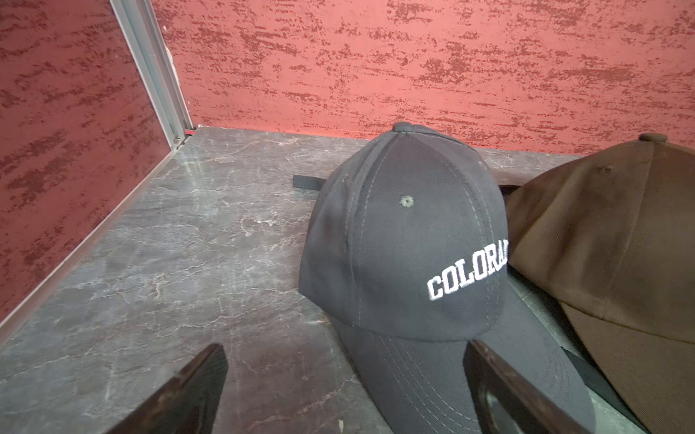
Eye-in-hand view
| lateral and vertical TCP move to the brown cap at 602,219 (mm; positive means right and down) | (190, -5) |
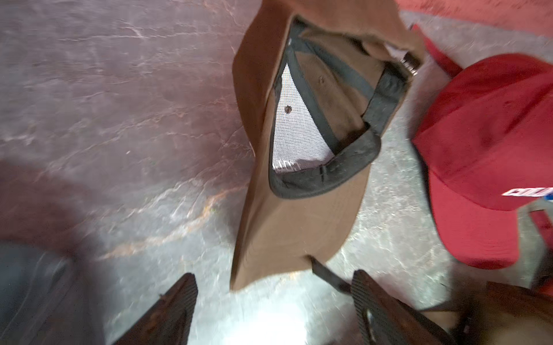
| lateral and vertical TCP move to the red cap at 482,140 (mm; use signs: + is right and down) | (232, -19) |
